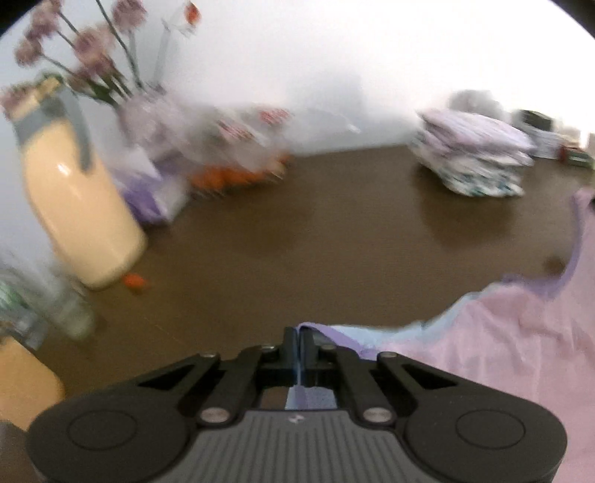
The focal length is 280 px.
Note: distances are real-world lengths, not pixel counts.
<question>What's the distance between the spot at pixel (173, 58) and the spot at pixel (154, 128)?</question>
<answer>Around 182 millimeters, point to point.</answer>
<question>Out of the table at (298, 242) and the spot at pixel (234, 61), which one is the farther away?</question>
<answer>The spot at pixel (234, 61).</answer>
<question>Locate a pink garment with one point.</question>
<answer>(502, 346)</answer>
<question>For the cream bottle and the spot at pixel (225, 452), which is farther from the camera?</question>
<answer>The cream bottle is more distant.</answer>
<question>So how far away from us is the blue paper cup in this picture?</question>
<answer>I can't see the blue paper cup here.</answer>
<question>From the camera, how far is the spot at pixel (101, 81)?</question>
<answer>About 322 millimeters from the camera.</answer>
